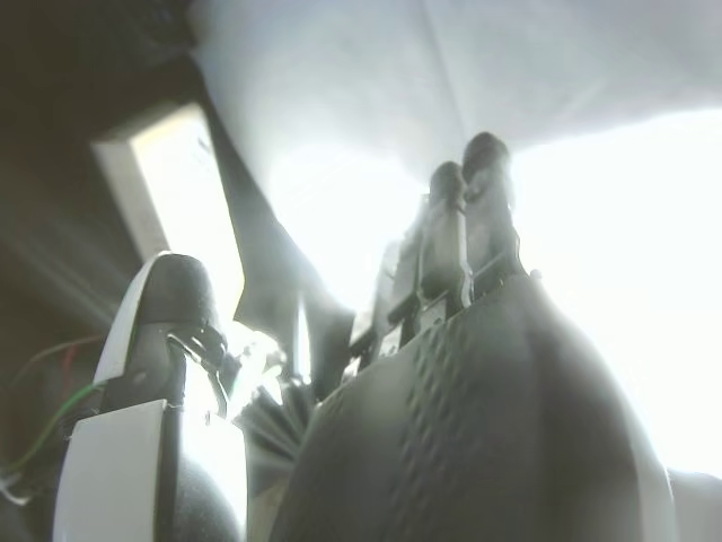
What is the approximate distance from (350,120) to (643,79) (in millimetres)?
237

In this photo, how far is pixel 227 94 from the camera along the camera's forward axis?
418 mm

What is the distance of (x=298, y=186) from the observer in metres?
0.453

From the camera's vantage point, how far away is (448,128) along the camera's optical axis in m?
0.316

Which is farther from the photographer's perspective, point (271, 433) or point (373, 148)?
point (271, 433)

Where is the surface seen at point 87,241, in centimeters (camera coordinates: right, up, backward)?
(-47.0, 7.5, -57.9)

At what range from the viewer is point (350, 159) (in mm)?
390

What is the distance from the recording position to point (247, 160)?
47.2cm

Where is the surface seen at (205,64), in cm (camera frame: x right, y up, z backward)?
(-19.8, 24.6, -40.6)

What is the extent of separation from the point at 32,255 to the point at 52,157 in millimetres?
157

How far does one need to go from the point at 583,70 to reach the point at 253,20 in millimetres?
293

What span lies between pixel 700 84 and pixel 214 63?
432mm

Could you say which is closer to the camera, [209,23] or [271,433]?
[209,23]

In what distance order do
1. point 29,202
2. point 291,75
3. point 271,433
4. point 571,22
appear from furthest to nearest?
point 271,433 > point 29,202 > point 291,75 > point 571,22

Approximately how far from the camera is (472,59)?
0.892ft

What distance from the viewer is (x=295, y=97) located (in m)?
0.375

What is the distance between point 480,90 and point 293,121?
0.673ft

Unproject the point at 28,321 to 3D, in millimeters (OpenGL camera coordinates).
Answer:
(-563, -52, -573)

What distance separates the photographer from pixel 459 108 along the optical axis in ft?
0.987

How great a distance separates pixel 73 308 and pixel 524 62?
29.58 inches

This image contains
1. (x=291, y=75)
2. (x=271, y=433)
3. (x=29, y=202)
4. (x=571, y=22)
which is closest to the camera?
(x=571, y=22)

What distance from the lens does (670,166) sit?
0.259 m
